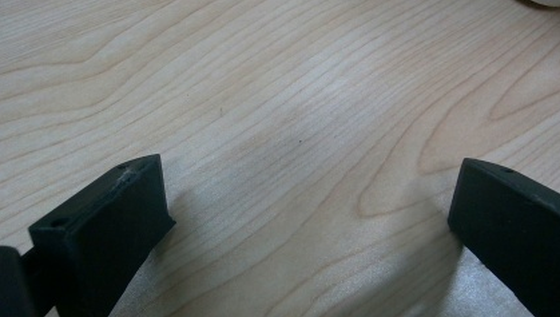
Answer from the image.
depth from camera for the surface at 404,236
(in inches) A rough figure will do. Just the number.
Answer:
4
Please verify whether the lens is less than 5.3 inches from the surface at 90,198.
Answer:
Yes
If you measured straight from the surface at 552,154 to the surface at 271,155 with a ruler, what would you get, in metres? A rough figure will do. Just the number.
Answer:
0.10
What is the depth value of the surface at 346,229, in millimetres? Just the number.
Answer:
95
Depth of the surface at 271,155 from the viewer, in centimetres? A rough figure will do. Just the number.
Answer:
11
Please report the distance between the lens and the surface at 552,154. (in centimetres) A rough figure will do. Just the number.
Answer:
11
